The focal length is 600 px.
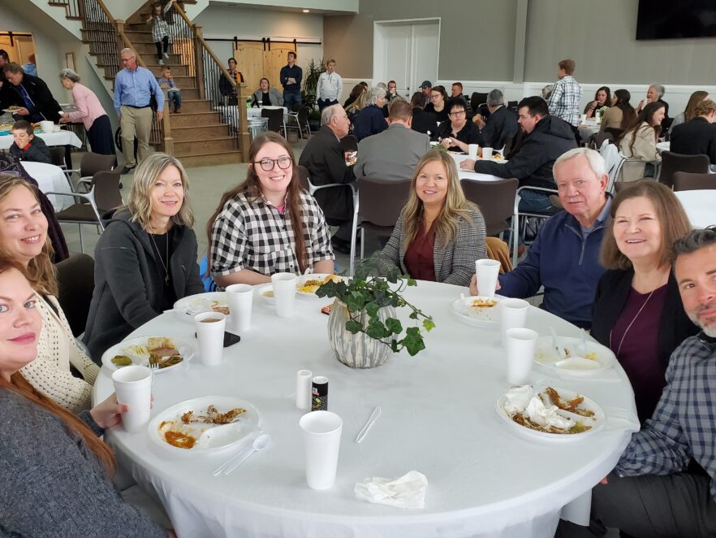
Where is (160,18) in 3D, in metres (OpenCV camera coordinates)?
(-3.40, -4.30, 10.41)

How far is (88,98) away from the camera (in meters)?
7.71

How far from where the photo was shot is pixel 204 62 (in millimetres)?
10443

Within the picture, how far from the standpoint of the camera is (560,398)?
144 cm

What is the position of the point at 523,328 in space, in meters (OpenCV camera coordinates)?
(0.43, 0.16, 1.58)

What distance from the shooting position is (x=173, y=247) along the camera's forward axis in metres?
2.41

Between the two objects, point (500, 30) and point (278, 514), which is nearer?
point (278, 514)

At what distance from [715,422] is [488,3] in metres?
12.4

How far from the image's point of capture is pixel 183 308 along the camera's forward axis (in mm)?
2014

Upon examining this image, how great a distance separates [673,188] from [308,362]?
3.85 metres

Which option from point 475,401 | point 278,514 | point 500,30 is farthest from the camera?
point 500,30

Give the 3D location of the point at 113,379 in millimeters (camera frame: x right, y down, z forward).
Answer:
(-534, 240, 1303)

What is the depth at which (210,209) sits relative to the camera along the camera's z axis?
6753mm

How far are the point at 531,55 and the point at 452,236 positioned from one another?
10451mm

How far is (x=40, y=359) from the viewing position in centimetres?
160

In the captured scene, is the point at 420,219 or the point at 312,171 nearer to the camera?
the point at 420,219

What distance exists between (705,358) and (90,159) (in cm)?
492

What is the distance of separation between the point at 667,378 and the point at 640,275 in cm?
40

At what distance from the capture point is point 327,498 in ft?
3.58

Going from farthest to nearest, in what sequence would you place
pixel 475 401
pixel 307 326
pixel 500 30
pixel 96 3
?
1. pixel 500 30
2. pixel 96 3
3. pixel 307 326
4. pixel 475 401

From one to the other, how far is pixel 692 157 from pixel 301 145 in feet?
26.7

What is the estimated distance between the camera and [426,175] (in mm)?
2717

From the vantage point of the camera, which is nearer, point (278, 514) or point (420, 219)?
point (278, 514)
